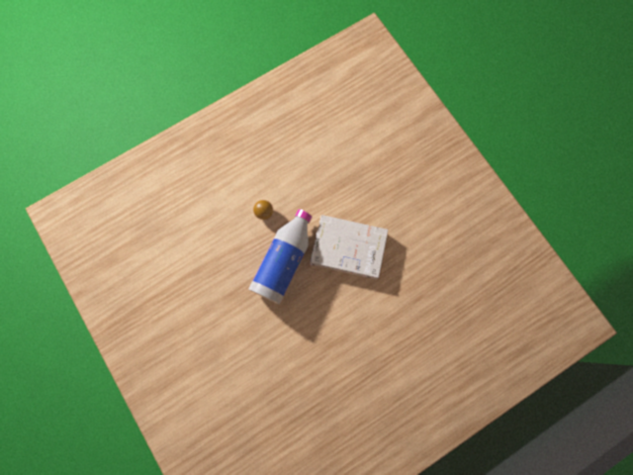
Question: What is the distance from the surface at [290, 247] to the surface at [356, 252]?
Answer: 122 mm

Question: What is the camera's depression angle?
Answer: 77 degrees

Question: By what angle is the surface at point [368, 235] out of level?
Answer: 0 degrees

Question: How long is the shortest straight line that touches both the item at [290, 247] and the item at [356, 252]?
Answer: 11 mm

